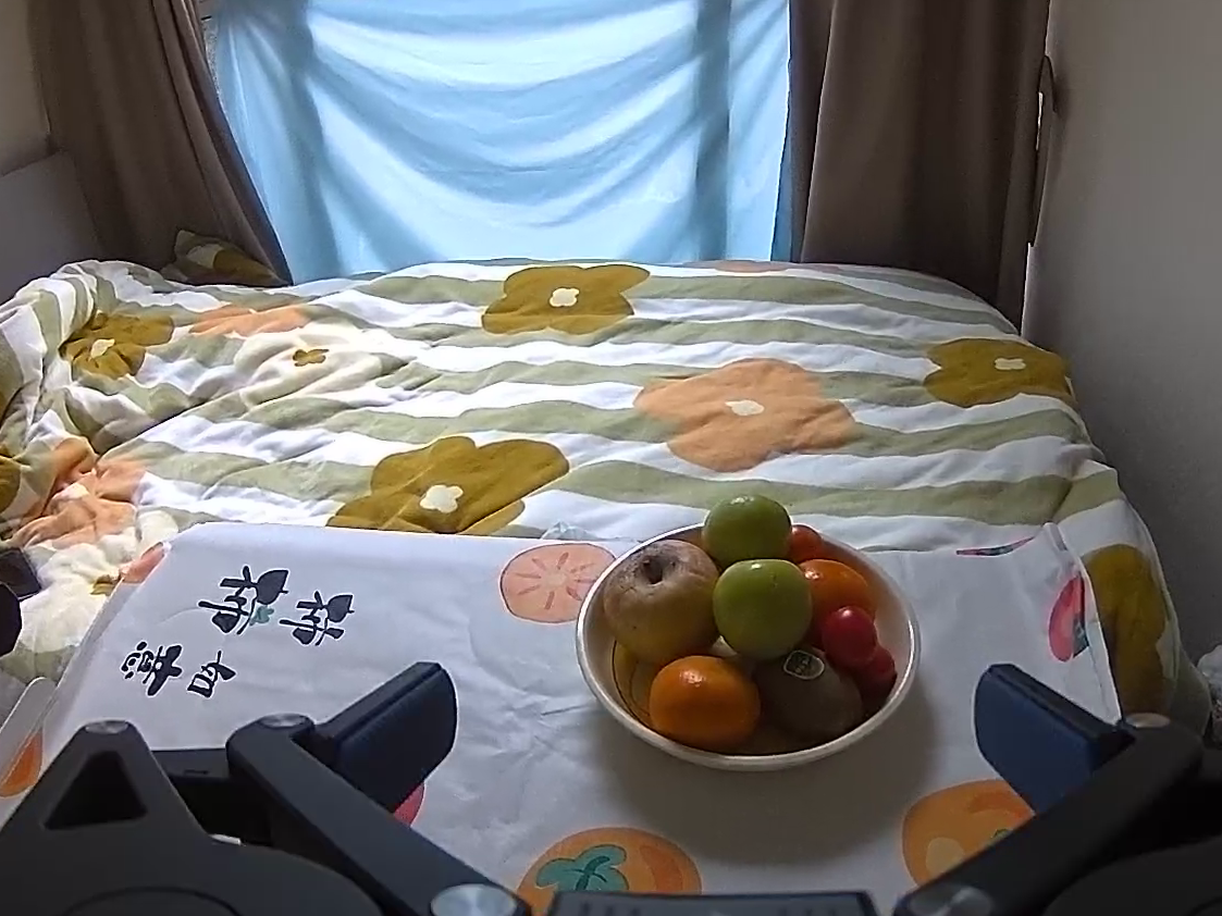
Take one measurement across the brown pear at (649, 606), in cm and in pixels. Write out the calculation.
Real size ≈ 7.2 cm
Edges: (601, 624), (716, 583)
Apparent size = √((716 - 601)² + (624 - 583)²) = 122 px
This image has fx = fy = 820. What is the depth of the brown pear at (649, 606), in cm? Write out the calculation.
Depth = focal length · real size / apparent size = 820 · 7.2 / 122 = 48.4 cm
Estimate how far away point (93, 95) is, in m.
1.33
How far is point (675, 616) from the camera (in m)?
0.45
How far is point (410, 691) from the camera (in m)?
0.11
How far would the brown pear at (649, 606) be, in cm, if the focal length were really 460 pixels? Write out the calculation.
Depth = focal length · real size / apparent size = 460 · 7.2 / 122 = 27.1 cm
